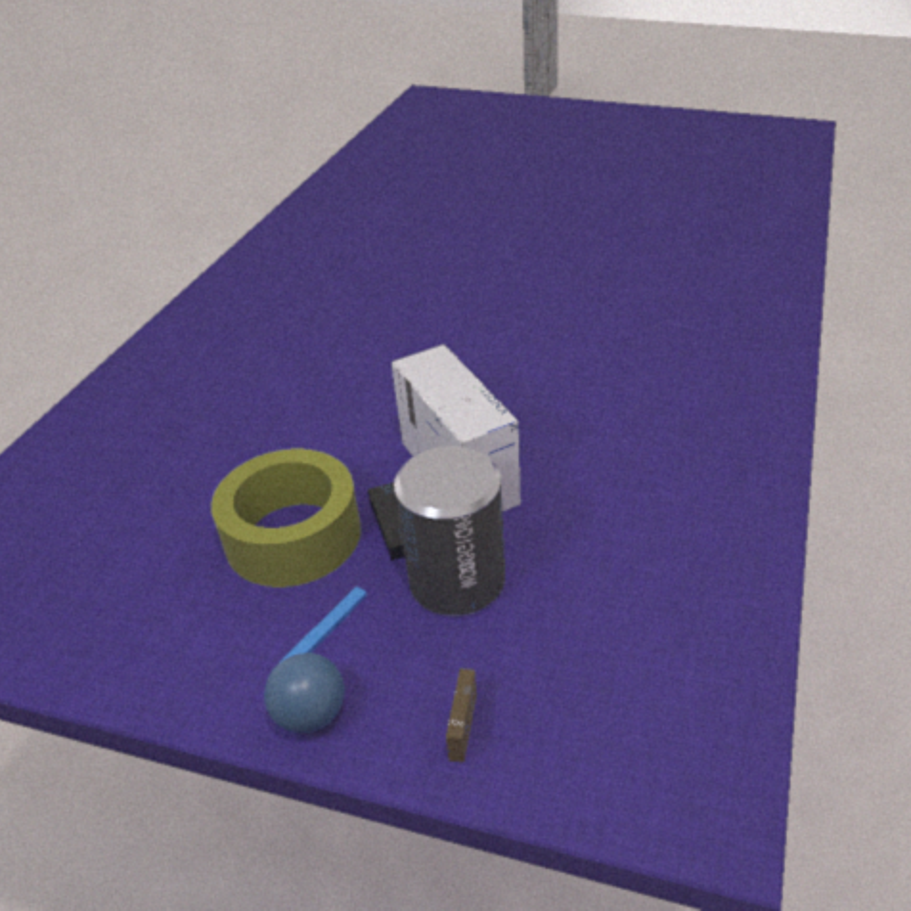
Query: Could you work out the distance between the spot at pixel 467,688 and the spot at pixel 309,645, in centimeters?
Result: 13.2
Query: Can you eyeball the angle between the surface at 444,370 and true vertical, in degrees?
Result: 90
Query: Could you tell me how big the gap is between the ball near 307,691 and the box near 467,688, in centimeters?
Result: 7.3
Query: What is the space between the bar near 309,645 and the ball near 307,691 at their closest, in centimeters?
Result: 1.9
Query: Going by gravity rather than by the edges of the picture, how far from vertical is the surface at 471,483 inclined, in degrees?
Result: 90
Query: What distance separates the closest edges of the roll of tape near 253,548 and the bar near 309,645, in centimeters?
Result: 3.0
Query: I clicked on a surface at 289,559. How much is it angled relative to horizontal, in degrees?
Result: 90
